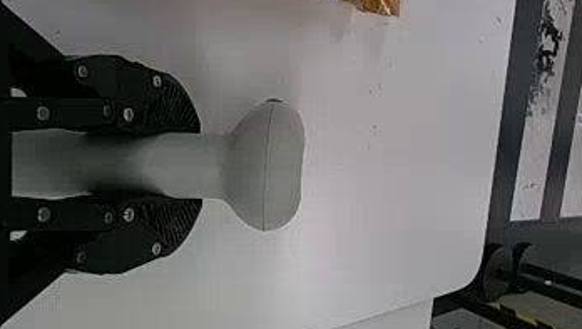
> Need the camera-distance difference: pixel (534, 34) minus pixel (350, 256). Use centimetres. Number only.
159.8
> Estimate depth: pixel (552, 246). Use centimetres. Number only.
241.6
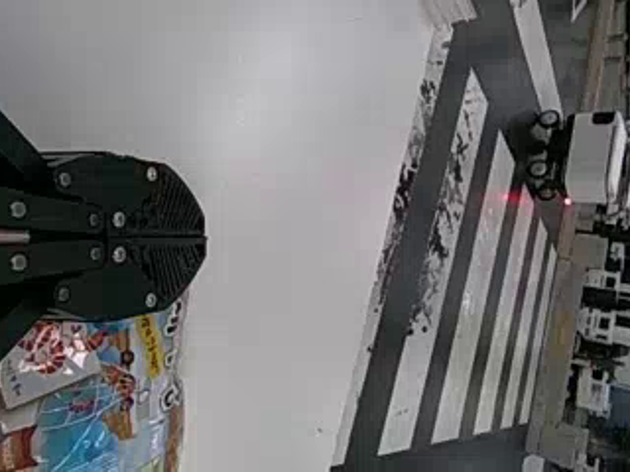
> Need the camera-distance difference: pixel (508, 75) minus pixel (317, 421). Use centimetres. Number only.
273.9
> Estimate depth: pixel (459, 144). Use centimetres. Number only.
251.8
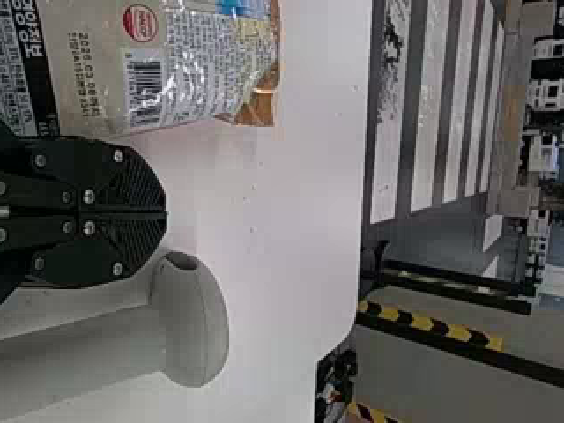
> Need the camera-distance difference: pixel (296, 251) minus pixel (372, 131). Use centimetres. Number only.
-184.7
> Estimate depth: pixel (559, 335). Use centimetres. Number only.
199.3
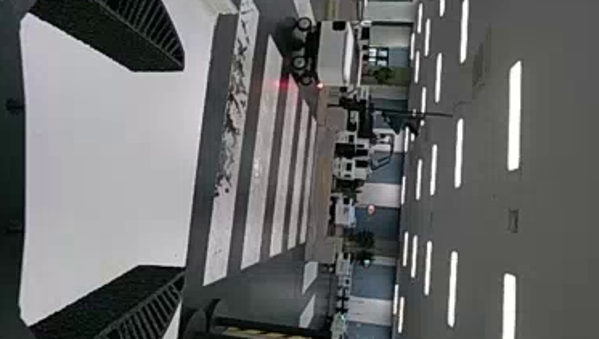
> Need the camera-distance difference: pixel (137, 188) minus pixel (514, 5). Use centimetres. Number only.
-373.4
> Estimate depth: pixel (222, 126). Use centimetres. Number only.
252.6
